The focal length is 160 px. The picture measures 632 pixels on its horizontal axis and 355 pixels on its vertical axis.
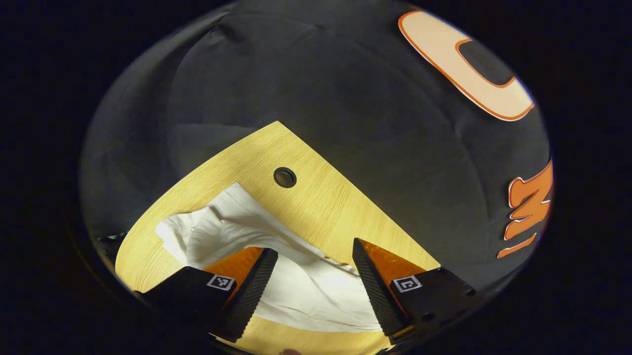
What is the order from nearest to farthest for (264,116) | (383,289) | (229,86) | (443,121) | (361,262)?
(383,289) < (361,262) < (443,121) < (229,86) < (264,116)

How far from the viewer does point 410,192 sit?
373 millimetres

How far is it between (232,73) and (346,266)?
1.957 feet

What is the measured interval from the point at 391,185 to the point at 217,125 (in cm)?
53.6

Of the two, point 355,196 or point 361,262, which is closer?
point 361,262

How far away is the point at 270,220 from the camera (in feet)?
0.94

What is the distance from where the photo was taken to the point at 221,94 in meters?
0.30

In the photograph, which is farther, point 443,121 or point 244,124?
point 244,124

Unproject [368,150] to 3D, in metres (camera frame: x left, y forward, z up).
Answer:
(-0.124, 0.357, 0.083)

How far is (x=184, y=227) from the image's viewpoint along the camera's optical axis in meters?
0.18

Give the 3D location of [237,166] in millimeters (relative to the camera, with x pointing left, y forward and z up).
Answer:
(169, 309, 35)

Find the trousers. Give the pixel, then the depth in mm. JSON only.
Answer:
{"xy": [296, 281], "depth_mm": 239}

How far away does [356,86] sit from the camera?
25.7 centimetres

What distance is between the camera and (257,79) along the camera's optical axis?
0.30 m

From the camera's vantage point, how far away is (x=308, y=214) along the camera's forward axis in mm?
343

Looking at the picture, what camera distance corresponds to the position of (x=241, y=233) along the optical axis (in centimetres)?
23.6

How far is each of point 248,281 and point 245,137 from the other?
373 millimetres
